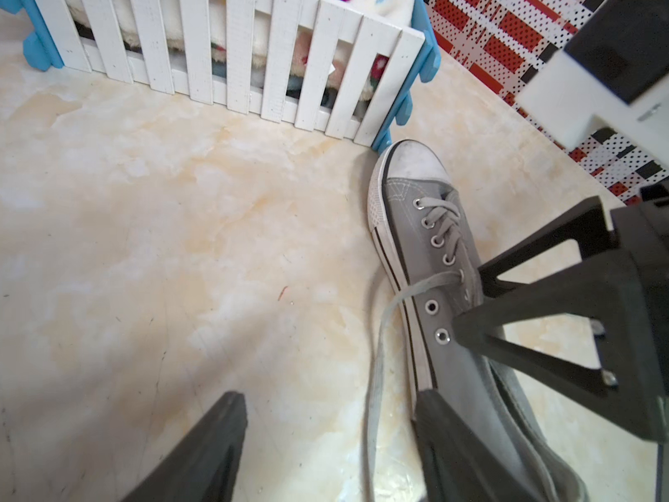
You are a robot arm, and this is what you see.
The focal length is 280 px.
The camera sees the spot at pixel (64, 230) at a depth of 168mm.
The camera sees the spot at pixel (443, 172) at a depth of 256mm.
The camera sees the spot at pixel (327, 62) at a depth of 225mm.
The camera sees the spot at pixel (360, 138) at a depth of 284mm.
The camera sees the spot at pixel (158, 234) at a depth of 185mm.
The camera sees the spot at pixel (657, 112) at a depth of 100mm.
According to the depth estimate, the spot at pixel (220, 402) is 85mm from the camera.
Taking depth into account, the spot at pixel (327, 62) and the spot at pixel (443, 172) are 133mm apart.
